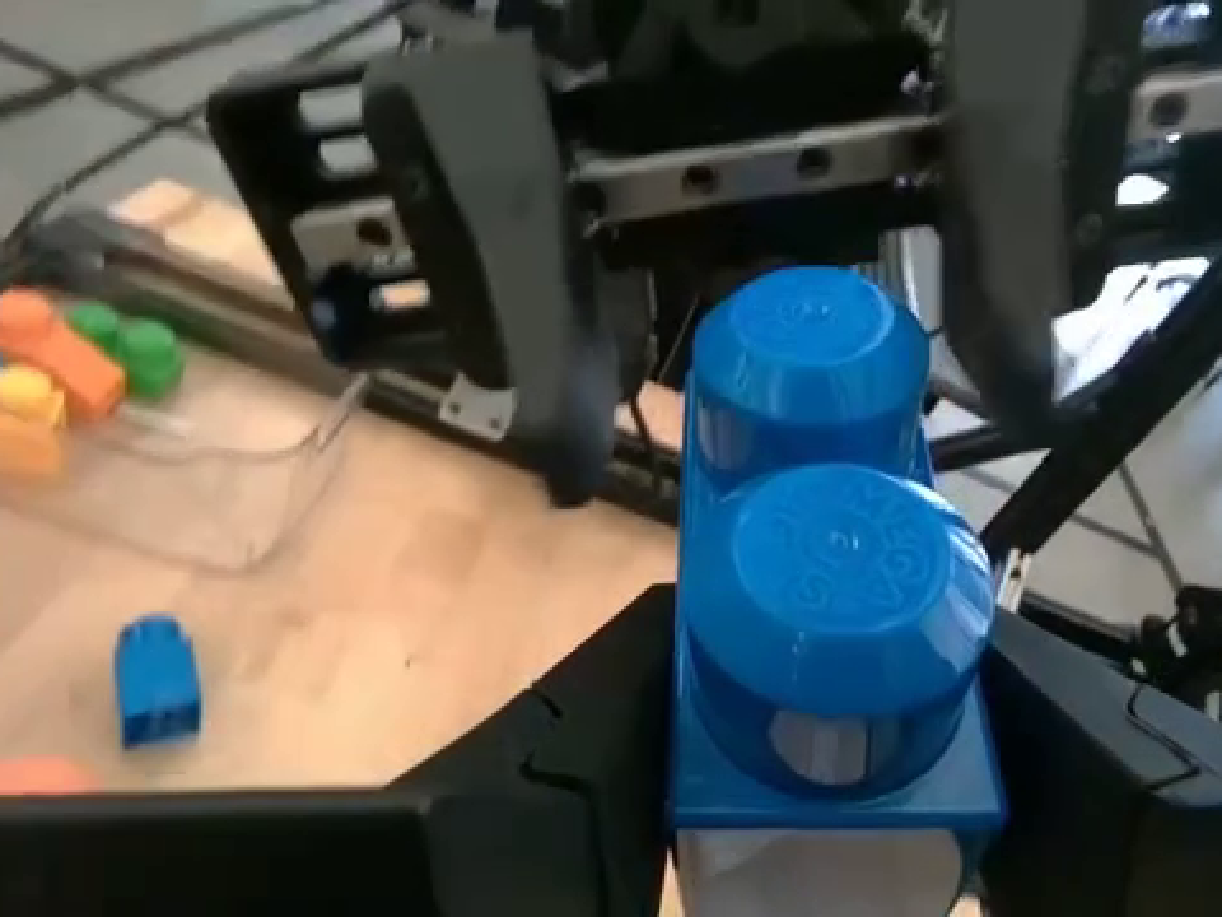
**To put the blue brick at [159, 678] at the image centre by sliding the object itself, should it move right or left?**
right

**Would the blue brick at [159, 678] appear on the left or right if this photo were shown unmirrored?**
left

